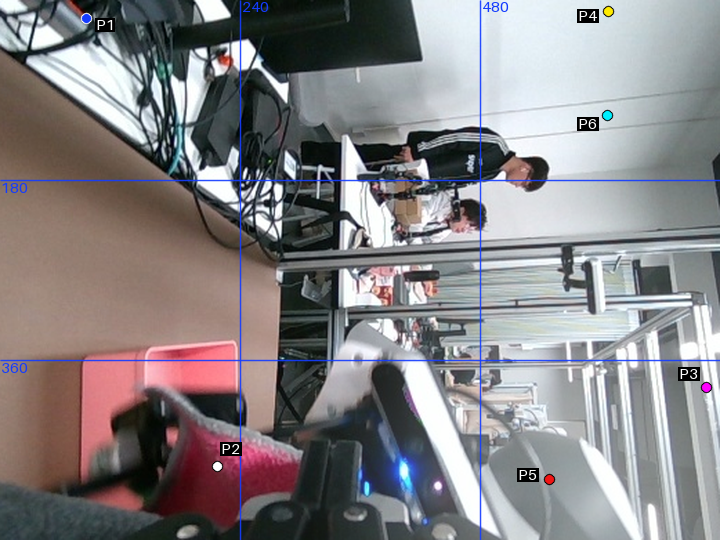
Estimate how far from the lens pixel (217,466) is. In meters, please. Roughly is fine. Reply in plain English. The range from the camera to pixel (217,466) is 0.2 m.
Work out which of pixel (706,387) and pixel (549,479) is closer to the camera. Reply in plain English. Of pixel (706,387) and pixel (549,479), the camera is closer to pixel (549,479).
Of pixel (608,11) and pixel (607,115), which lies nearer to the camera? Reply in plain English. Between pixel (608,11) and pixel (607,115), the lens is nearest to pixel (608,11).
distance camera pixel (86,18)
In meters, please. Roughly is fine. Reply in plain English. Along the camera's viewing axis, pixel (86,18) is 0.7 m out.
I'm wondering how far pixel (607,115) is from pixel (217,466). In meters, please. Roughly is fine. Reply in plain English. The distance from pixel (217,466) to pixel (607,115) is 3.8 m.
